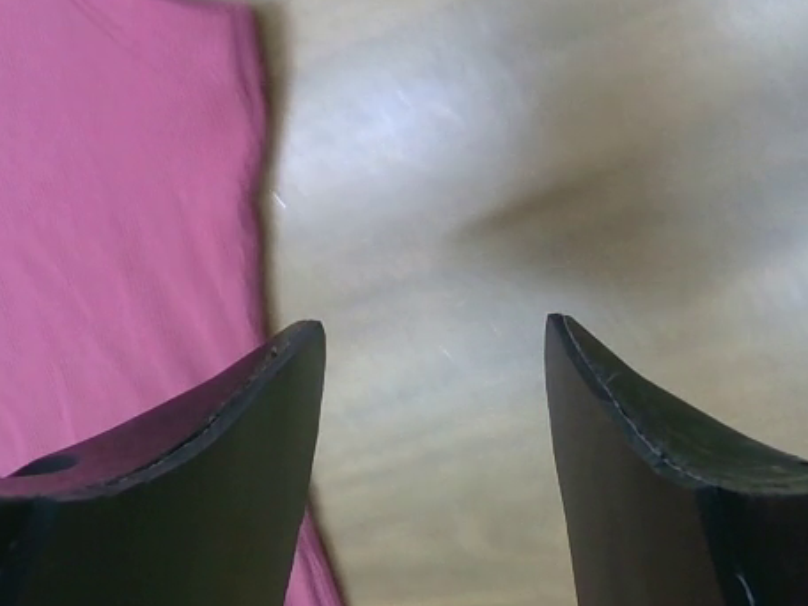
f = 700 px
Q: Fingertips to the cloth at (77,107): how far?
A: approximately 13.9 centimeters
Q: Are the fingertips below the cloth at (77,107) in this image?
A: yes
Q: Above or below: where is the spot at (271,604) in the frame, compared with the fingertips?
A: below
